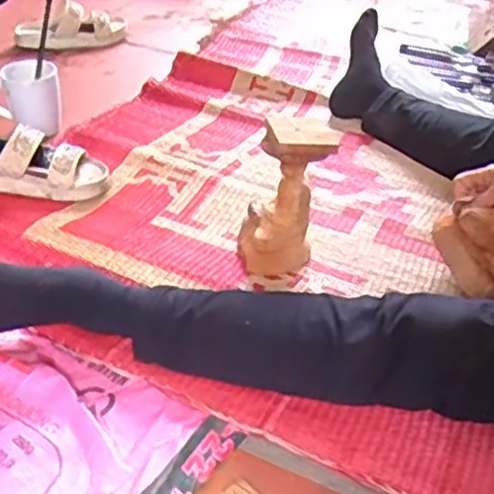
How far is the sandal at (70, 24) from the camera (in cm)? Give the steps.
Opposite edges: (16, 26), (127, 25)
Actual size ~ 23.0 cm
Size in the image = sqrt((127 - 16)**2 + (26 - 25)**2) = 111 px
Focal length ~ 690 px
Depth = focal length * actual size / size in the image = 690 * 23.0 / 111 = 143.0 cm
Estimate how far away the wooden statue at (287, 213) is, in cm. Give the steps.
Opposite edges: (306, 118), (267, 279)
Actual size ~ 20.1 cm
Size in the image = sqrt((306 - 267)**2 + (279 - 118)**2) = 166 px
Depth = focal length * actual size / size in the image = 690 * 20.1 / 166 = 83.5 cm
